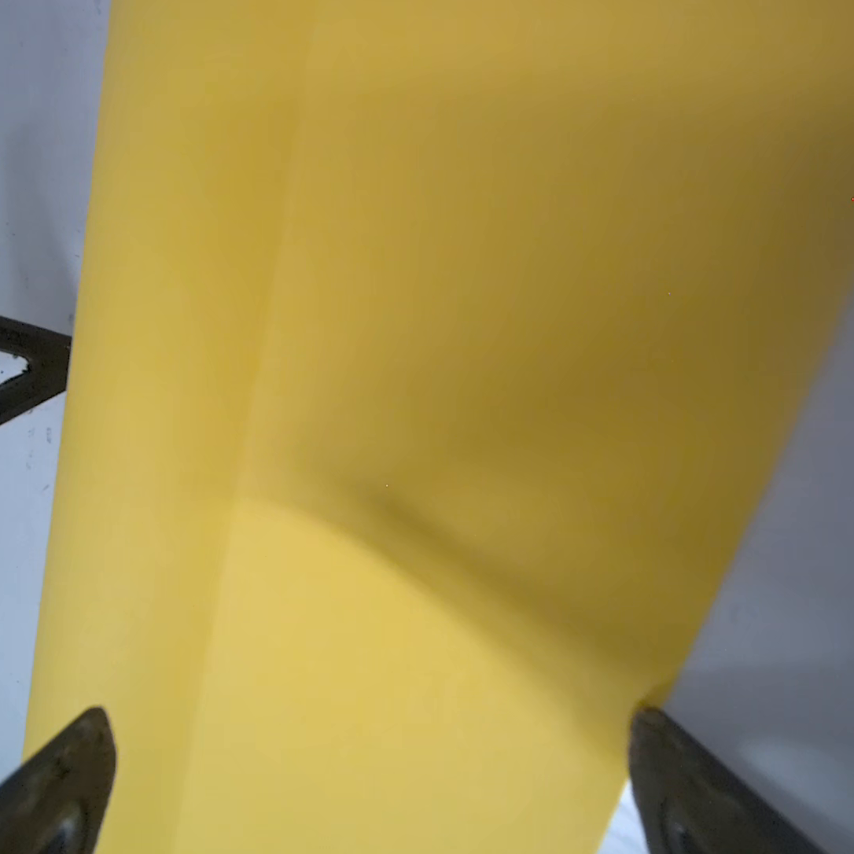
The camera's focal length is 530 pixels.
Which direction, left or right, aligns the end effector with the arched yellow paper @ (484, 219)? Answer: That's right.
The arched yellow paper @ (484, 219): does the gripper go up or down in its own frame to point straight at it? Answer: It's up.
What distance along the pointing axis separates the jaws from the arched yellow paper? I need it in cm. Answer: 4.7 centimetres forward.
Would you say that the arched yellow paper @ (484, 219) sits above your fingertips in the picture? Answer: Yes.
